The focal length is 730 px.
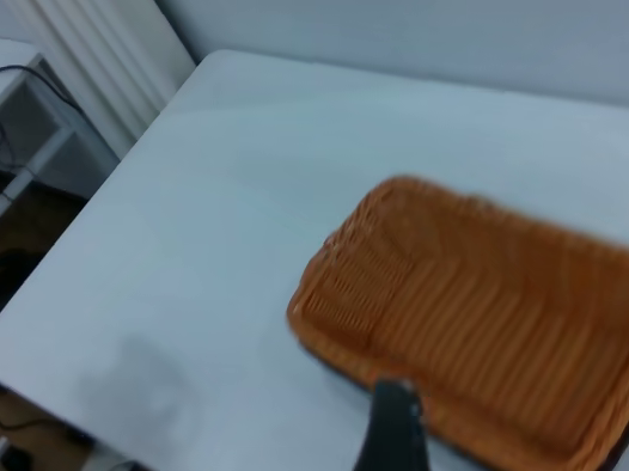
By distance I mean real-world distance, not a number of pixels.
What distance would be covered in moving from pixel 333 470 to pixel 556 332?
0.25 m

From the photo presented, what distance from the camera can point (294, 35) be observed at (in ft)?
3.38

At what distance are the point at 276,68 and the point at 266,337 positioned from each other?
0.45 metres

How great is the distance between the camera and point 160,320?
87.9 cm

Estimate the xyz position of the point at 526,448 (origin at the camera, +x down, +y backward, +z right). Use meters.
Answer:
(0.179, -0.617, 0.178)

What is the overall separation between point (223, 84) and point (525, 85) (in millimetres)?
450

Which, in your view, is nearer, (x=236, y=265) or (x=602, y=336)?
(x=602, y=336)

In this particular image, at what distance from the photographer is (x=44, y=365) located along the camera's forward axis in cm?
90.1

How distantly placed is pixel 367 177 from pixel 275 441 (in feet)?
1.11

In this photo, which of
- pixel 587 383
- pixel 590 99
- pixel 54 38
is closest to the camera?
pixel 587 383

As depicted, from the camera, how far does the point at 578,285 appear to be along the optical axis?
63.5 cm

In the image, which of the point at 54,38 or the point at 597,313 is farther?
the point at 54,38

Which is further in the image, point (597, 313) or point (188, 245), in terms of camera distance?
point (188, 245)

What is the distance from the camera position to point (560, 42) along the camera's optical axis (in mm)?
799

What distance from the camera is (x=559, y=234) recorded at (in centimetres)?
61.2

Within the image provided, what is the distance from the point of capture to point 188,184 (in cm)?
100.0

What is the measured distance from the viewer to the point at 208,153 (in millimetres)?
1023

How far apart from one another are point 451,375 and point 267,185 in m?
0.38

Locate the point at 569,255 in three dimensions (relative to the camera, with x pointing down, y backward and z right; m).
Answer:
(0.016, -0.612, 0.213)

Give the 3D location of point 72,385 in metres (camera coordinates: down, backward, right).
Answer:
(0.179, -0.870, -0.288)

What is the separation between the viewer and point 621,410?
0.51m

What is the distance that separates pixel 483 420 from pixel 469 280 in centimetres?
14.4

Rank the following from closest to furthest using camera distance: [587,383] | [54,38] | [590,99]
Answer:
[587,383] < [590,99] < [54,38]
